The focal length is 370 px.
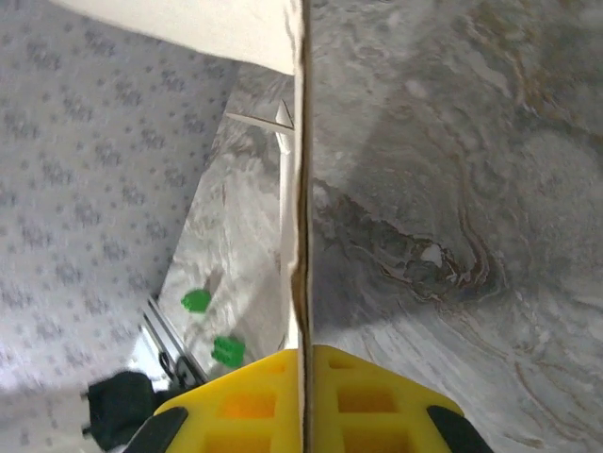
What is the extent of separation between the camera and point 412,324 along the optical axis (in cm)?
32.9

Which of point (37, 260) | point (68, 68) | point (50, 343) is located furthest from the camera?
point (50, 343)

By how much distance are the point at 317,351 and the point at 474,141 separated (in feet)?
0.981

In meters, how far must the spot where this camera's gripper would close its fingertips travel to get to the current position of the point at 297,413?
0.031

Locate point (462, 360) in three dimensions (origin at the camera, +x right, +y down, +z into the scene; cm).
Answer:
(12.7, 10.6, 29.1)

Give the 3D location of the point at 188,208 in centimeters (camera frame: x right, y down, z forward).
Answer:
(-24.3, -4.0, 78.5)

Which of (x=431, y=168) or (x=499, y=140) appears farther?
(x=431, y=168)

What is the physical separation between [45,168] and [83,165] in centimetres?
5.6

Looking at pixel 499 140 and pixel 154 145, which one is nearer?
pixel 499 140

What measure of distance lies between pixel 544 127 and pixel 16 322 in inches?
32.34

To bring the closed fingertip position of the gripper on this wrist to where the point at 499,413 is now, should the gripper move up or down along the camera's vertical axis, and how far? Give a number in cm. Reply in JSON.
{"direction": "down", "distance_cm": 9.9}

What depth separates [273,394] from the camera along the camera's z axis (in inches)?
2.79

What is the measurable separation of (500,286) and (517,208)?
0.063m

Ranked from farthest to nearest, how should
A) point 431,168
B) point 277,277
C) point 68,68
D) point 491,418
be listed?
1. point 68,68
2. point 277,277
3. point 431,168
4. point 491,418

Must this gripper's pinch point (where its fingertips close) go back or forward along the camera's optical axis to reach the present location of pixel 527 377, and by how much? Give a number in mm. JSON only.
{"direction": "forward", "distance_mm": 163}

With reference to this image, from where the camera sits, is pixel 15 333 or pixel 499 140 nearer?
pixel 499 140

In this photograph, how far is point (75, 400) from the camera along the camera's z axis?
1.476 ft

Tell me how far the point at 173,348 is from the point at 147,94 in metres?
0.466

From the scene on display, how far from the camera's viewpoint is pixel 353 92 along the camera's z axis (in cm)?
45.6

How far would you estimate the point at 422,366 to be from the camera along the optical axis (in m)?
0.313

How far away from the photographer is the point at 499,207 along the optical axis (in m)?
0.296

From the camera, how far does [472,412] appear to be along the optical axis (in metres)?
0.276

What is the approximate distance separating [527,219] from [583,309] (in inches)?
2.85

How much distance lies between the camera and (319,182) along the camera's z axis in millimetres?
464

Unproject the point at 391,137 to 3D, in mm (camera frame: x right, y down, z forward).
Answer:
(95, -96, 395)

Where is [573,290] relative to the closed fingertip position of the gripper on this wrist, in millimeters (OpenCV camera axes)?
(183, 8, 155)

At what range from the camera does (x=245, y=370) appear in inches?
3.11
